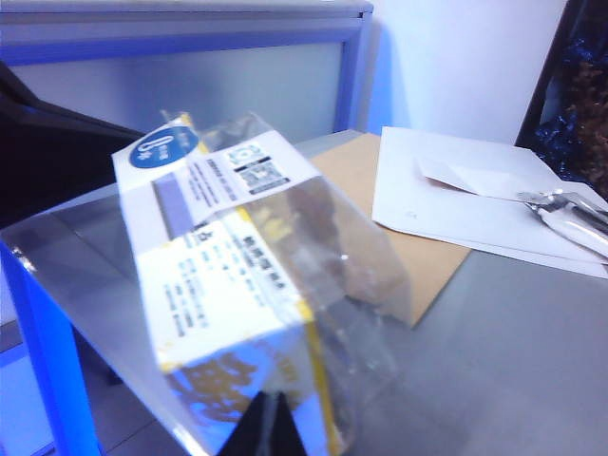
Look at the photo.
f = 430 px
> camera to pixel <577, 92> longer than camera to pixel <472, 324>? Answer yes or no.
yes
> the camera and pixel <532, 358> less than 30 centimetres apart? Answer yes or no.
yes
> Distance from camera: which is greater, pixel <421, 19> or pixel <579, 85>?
pixel <421, 19>
